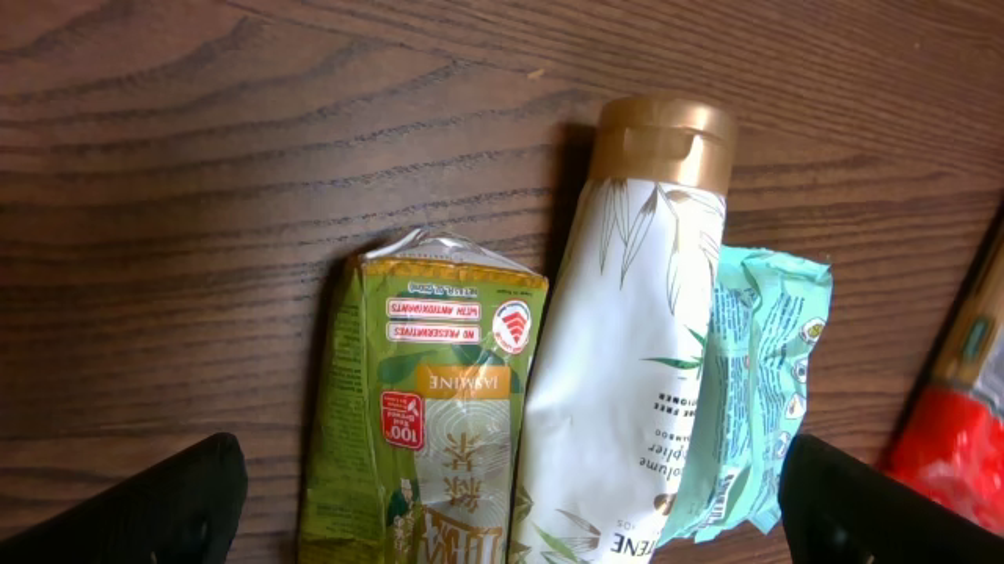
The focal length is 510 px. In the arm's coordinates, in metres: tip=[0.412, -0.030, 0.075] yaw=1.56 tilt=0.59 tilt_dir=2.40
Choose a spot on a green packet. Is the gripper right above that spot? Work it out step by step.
Green packet: pixel (436, 307)
Where the gripper would land: (437, 409)
Gap right in the picture ≈ 0.001 m
Gap up in the picture ≈ 0.026 m
Picture right, in the arm's axes = (cos(yaw), sin(yaw)) = (cos(1.56), sin(1.56)) = (0.011, 1.000)
Picture up, in the arm's axes = (-sin(yaw), cos(yaw)) = (-1.000, 0.011)
Move = gap right · picture right + gap up · picture up = 0.001 · (0.011, 1.000) + 0.026 · (-1.000, 0.011) = (-0.026, 0.001) m
Goal = tip + move = (0.412, -0.030) + (-0.026, 0.001) = (0.386, -0.029) m
Distance to move = √((-0.026)² + 0.001²) = 0.026 m
Lined up (within 0.02 m)? 0.026 ≥ 0.02, so no
